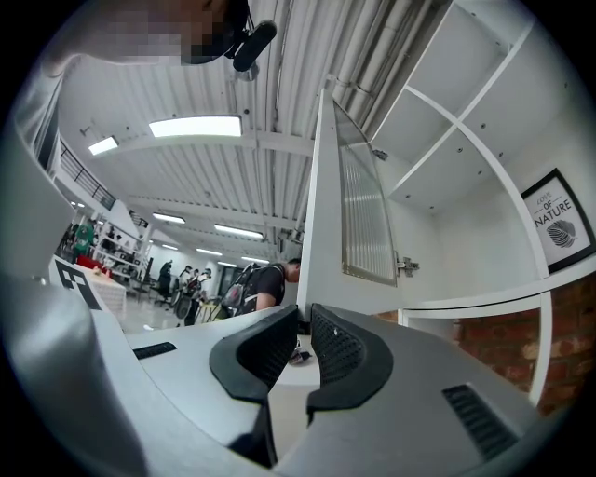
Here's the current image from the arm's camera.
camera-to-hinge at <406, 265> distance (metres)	0.29
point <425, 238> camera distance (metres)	0.35
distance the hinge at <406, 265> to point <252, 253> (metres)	4.29
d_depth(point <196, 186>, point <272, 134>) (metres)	0.95
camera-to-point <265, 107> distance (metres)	1.12
